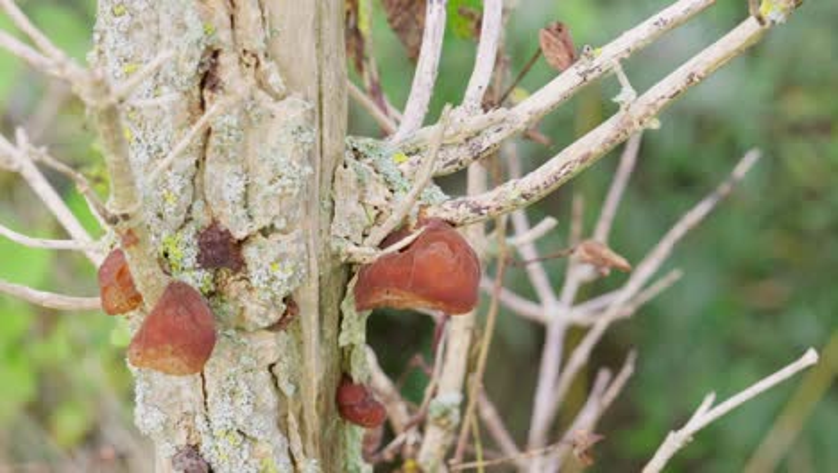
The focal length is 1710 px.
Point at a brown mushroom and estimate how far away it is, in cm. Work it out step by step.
Location: (423, 275)
Edges: (355, 291), (478, 260)
Apparent span = sqrt((478 - 355)^2 + (291 - 260)^2) = 127 px
Real span ≈ 4.3 cm
Distance from the camera = focal length * real span / apparent span = 1710 * 4.3 / 127 = 57.9 cm
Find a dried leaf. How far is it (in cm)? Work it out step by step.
Location: (600, 257)
Edges: (577, 248), (631, 269)
Apparent span = sqrt((631 - 577)^2 + (269 - 248)^2) = 58 px
Real span ≈ 2.4 cm
Distance from the camera = focal length * real span / apparent span = 1710 * 2.4 / 58 = 70.8 cm
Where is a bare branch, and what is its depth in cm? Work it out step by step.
Location: (600, 137)
Edges: (461, 223), (765, 29)
Apparent span = sqrt((765 - 461)^2 + (223 - 29)^2) = 361 px
Real span ≈ 12.2 cm
Distance from the camera = focal length * real span / apparent span = 1710 * 12.2 / 361 = 57.8 cm
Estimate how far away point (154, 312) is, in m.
0.547
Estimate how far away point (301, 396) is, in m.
0.613
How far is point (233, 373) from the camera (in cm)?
59.2
